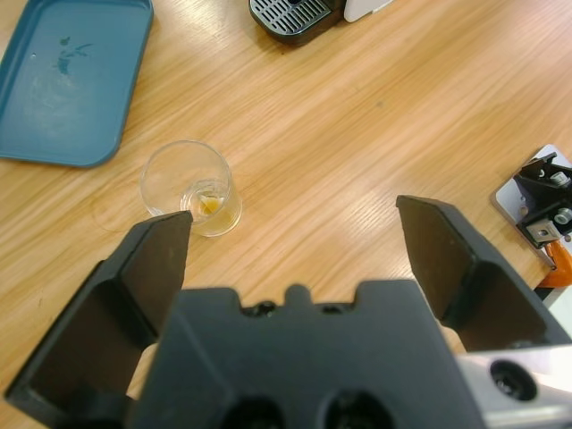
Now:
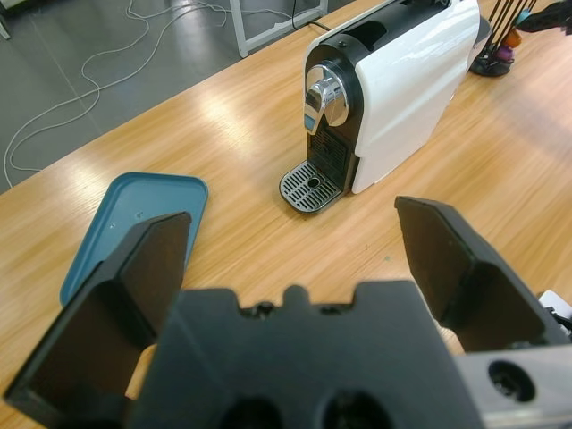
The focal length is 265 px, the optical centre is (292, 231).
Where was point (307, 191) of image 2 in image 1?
[286, 9]
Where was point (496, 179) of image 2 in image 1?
[512, 23]
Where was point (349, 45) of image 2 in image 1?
out of view
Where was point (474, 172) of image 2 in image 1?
[489, 11]
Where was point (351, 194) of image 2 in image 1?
[344, 22]
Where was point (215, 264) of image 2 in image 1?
[168, 103]
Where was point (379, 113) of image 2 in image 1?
out of view
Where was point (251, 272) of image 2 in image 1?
[214, 114]
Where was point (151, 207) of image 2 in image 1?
[79, 32]
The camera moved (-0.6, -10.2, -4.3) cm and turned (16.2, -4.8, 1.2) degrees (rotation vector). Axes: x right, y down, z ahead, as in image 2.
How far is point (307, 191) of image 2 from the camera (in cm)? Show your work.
Match in image 1: (286, 9)
Lens distortion: small
Without the rotation = (286, 9) rotated by (-16.2, 4.8, -1.2) degrees = (304, 114)
Parallax in y = 114 - 191 = -77 px
Pixels from centre = 114 - 231 = -117 px
Depth = (focal length * move down - pixels from centre * move ahead) / parallax = (265 * (-10.2) - (-117) * (-4.3)) / (-77) = (-2703 - 503.1) / (-77) = -3206.1 / (-77) = 41.6 cm
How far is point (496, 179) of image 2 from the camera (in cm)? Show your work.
Match in image 1: (512, 23)
Lens distortion: too large to triangulate
Depth ≈ 43.4 cm
